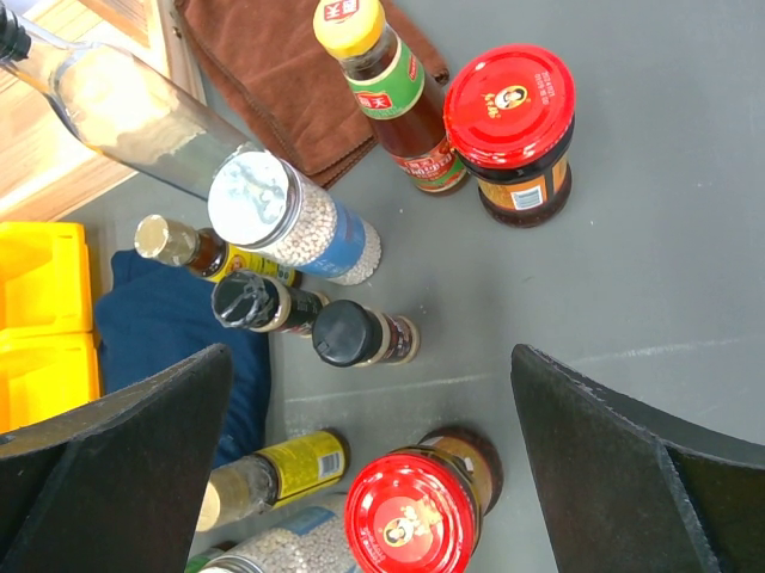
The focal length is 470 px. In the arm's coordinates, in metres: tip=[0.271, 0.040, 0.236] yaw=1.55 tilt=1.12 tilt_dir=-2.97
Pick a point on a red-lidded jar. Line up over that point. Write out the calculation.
Red-lidded jar: at (510, 102)
Where the gripper would land: (483, 376)
Gap right in the picture ≈ 0.042 m
Gap up in the picture ≈ 0.133 m
Picture right, in the arm's axes = (cos(yaw), sin(yaw)) = (cos(1.55), sin(1.55)) = (0.021, 1.000)
Picture up, in the arm's axes = (-sin(yaw), cos(yaw)) = (-1.000, 0.021)
Move = gap right × picture right + gap up × picture up = 0.042 × (0.021, 1.000) + 0.133 × (-1.000, 0.021) = (-0.132, 0.045) m
New position = tip + move = (0.271, 0.040) + (-0.132, 0.045) = (0.139, 0.085) m
Length of the move = √((-0.132)² + 0.045²) = 0.139 m
Already lined up (within 0.02 m)? 0.139 ≥ 0.02, so no
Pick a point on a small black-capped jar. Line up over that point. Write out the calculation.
Small black-capped jar: at (251, 301)
Where the gripper would land: (483, 376)
Gap right in the picture ≈ -0.132 m
Gap up in the picture ≈ 0.045 m
Picture right, in the arm's axes = (cos(yaw), sin(yaw)) = (cos(1.55), sin(1.55)) = (0.021, 1.000)
Picture up, in the arm's axes = (-sin(yaw), cos(yaw)) = (-1.000, 0.021)
Move = gap right × picture right + gap up × picture up = -0.132 × (0.021, 1.000) + 0.045 × (-1.000, 0.021) = (-0.048, -0.131) m
New position = tip + move = (0.271, 0.040) + (-0.048, -0.131) = (0.223, -0.091) m
Length of the move = √((-0.048)² + (-0.131)²) = 0.140 m
Already lined up (within 0.02 m)? 0.140 ≥ 0.02, so no
